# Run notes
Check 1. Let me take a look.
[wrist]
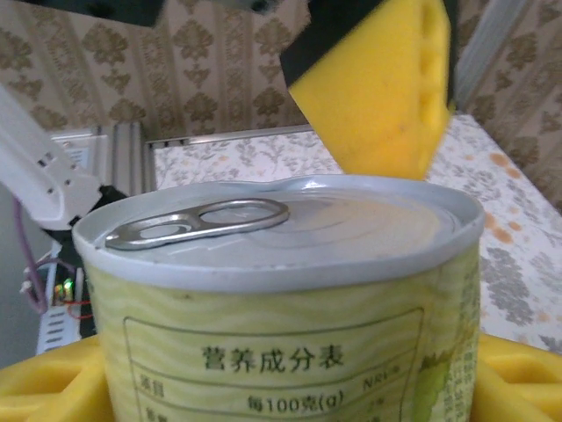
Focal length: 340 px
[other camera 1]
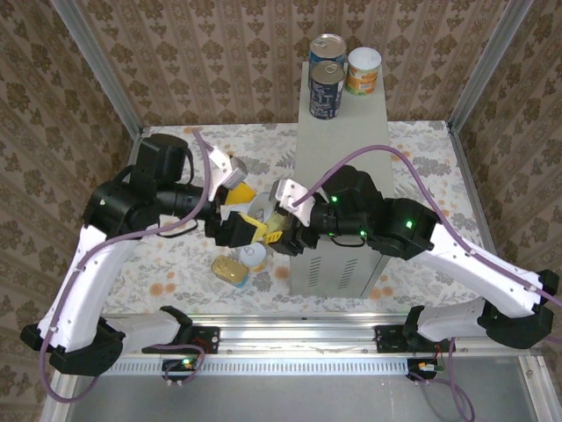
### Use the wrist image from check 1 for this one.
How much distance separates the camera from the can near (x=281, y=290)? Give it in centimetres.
approximately 3.7cm

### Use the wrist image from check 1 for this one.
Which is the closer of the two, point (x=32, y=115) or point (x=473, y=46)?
point (x=32, y=115)

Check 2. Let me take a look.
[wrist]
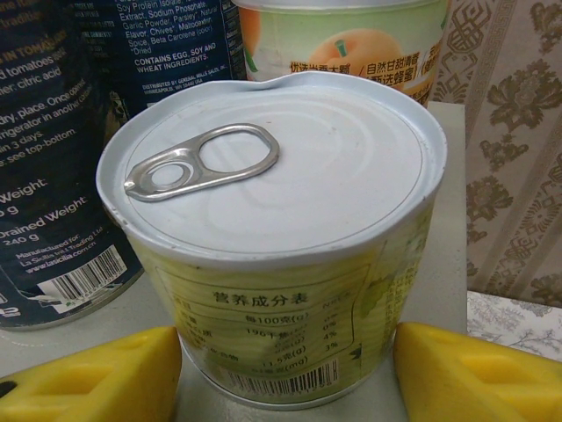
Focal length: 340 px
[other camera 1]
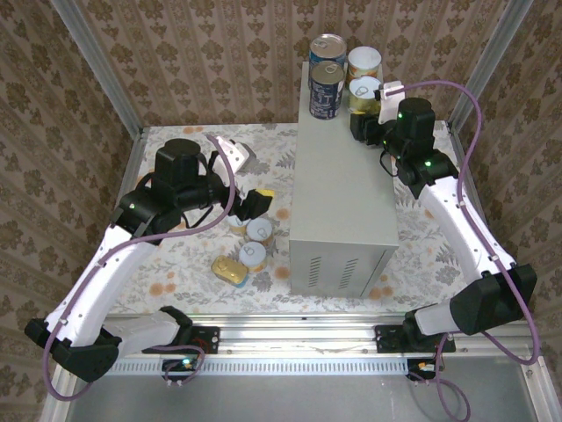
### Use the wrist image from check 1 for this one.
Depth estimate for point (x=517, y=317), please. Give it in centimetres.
approximately 49.7cm

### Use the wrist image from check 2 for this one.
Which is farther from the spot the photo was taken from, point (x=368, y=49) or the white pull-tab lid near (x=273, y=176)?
point (x=368, y=49)

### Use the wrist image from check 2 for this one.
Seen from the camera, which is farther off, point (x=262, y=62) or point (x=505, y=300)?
point (x=505, y=300)

